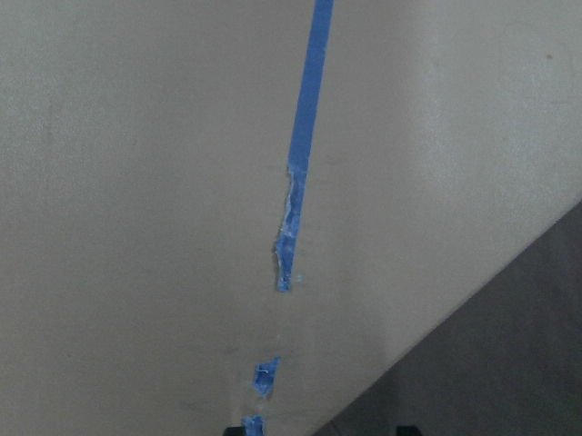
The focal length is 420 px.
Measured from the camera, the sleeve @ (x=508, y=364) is 0.17 m away.
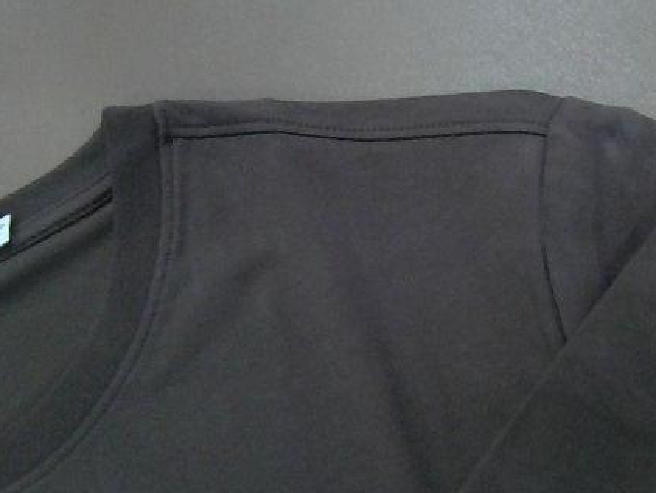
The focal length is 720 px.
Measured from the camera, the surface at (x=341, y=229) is 0.22 m away.
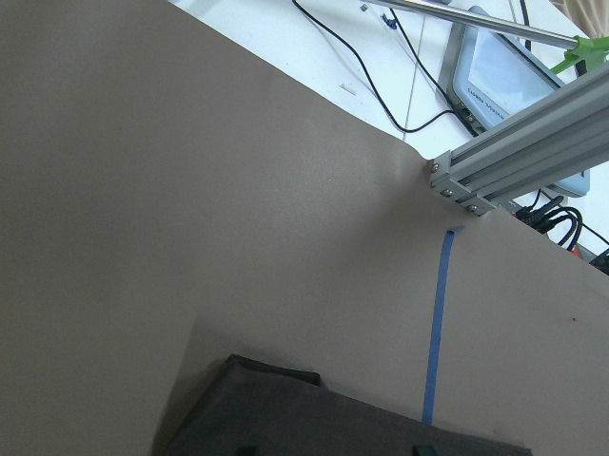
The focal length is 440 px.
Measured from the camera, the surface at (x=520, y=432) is 0.38 m away.
